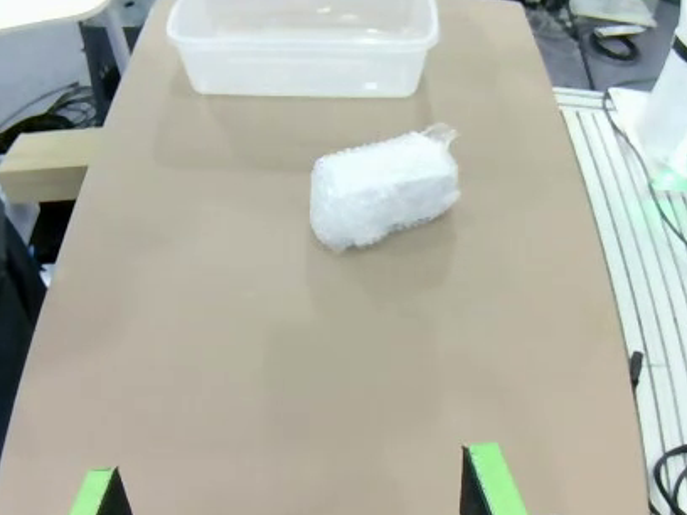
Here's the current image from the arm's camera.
Input: Where along the depth axis is the wrapped clock near (384, 191), counting from the camera?
Output: approx. 58.4cm
Input: Where along the depth axis is pixel (172, 216), counting from the camera?
Output: approx. 65.3cm
Input: Where along the depth axis is pixel (553, 177), counting from the camera?
Output: approx. 70.5cm
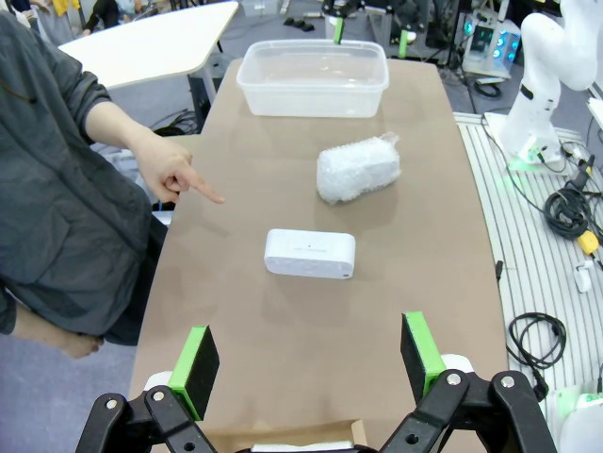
Input: Where along the depth axis is the wrapped clock near (358, 170), counting from the camera?
Output: approx. 57.2cm
Input: Where along the depth axis is the white clock near (310, 253), counting from the camera?
Output: approx. 49.5cm
Input: Where along the depth axis is pixel (338, 371), counting from the camera?
Output: approx. 47.1cm
